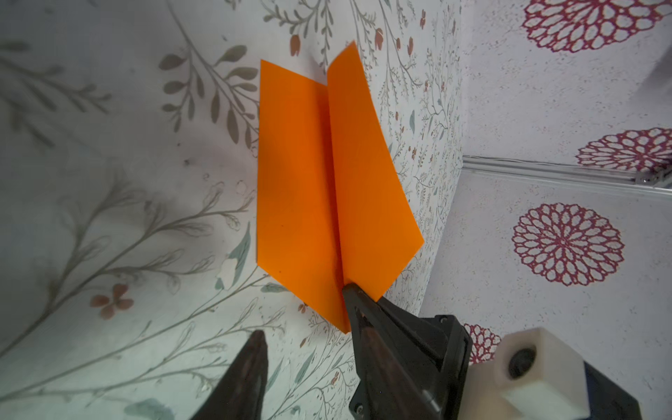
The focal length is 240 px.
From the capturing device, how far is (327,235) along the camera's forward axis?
6.95 inches

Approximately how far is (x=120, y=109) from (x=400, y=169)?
28.3 cm

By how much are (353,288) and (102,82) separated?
170 mm

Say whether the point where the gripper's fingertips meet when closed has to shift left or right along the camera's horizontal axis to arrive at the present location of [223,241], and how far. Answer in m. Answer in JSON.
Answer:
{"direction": "left", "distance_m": 0.046}

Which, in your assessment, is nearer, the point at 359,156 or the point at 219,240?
the point at 219,240

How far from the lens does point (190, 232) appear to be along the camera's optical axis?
10.4 cm

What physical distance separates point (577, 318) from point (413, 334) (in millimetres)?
725

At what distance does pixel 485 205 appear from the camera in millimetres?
742

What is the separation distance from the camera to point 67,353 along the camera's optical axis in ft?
0.259

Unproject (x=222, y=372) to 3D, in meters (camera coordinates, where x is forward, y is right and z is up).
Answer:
(0.136, -0.054, -0.089)

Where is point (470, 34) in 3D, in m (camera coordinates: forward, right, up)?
(0.439, 0.290, 0.304)

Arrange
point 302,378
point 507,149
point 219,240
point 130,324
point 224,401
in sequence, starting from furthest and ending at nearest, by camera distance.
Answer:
point 507,149 > point 302,378 > point 219,240 > point 130,324 > point 224,401

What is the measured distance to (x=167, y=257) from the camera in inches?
3.87

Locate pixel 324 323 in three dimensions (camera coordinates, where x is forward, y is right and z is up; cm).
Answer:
(22.3, 0.8, -10.2)

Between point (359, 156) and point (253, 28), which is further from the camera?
point (359, 156)

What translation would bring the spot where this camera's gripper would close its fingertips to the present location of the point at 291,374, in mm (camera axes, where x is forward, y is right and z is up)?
(103, -20, -79)

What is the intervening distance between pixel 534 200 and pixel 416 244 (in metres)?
0.770

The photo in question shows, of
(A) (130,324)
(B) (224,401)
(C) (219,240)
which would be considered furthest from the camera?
(C) (219,240)

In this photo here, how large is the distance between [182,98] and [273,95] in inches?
1.81

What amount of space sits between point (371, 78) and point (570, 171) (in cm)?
79.5

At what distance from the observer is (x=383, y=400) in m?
0.067

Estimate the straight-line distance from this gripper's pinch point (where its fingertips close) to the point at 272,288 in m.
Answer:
0.066

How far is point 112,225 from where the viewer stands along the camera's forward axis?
81 mm

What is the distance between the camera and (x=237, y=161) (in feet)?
0.374

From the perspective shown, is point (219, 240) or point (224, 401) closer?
point (224, 401)

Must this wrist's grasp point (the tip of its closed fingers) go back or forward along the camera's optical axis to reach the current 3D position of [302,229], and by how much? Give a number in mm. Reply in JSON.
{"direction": "forward", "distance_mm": 65}

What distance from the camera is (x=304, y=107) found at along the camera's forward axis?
0.460ft
